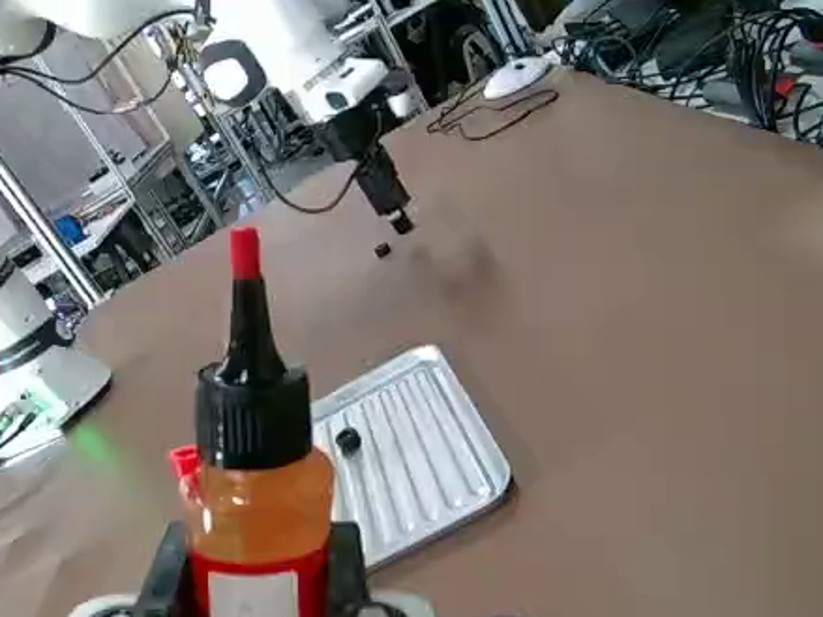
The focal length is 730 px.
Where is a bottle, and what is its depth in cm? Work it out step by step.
Location: (257, 496)
Edge pixels: (182, 495), (331, 480)
Size in the image = sqrt((331 - 182)**2 + (495 - 480)**2) = 150 px
True size ~ 2.8 cm
Distance from the camera = focal length * true size / size in the image = 730 * 2.8 / 150 = 13.6 cm
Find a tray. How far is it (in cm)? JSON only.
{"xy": [428, 471], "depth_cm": 57.5}
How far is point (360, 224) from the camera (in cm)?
121.7
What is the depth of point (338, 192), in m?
1.470
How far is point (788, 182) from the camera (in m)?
0.663
